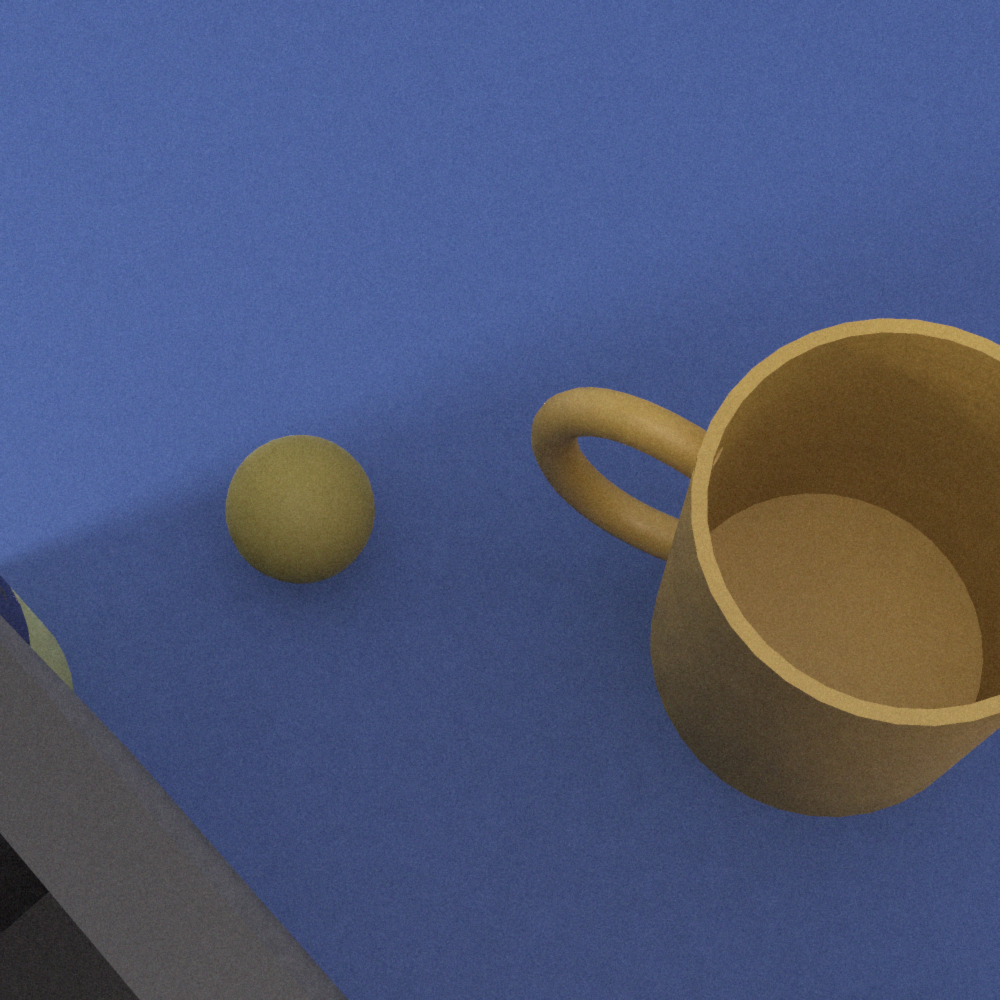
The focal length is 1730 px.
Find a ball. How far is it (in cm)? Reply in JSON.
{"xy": [300, 509], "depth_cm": 38.3}
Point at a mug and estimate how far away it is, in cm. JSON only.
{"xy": [818, 560], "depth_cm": 41.0}
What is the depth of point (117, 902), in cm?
17.0
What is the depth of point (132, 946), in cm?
16.9
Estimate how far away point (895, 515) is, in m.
0.414
